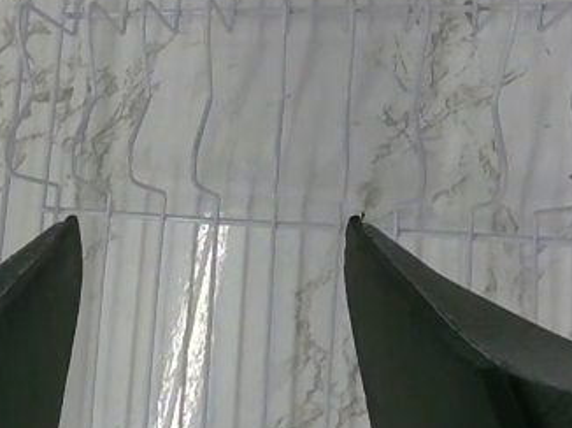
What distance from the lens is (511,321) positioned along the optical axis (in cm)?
9.5

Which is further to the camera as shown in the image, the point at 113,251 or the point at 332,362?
the point at 113,251

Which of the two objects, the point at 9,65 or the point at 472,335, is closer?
the point at 472,335

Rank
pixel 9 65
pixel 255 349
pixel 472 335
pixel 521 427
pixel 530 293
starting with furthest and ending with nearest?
pixel 9 65 > pixel 255 349 > pixel 530 293 > pixel 472 335 > pixel 521 427

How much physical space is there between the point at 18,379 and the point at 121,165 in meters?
0.295

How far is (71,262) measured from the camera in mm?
136

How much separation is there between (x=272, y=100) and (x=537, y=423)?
317 millimetres

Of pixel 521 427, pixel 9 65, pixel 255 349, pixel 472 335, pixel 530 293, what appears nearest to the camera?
pixel 521 427

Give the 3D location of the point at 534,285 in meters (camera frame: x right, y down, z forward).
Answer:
(0.117, 0.033, 0.341)

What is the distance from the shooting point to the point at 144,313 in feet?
1.247

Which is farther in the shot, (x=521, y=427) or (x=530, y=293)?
(x=530, y=293)

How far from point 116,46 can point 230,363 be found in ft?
0.627

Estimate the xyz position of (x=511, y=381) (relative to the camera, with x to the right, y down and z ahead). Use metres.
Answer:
(0.022, 0.016, 0.071)

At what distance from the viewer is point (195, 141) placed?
1.235ft

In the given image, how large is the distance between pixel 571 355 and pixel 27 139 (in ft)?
1.225

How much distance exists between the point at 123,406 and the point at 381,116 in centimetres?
20.9

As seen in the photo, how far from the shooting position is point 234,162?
37.3 centimetres

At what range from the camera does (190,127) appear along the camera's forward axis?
1.244 ft

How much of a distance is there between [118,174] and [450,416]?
0.324 meters

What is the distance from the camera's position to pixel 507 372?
7.4cm

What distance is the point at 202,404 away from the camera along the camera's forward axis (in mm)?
372

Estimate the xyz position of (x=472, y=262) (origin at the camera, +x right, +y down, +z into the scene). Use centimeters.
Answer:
(9.0, 2.3, 34.7)

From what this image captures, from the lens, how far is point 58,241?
0.130 meters
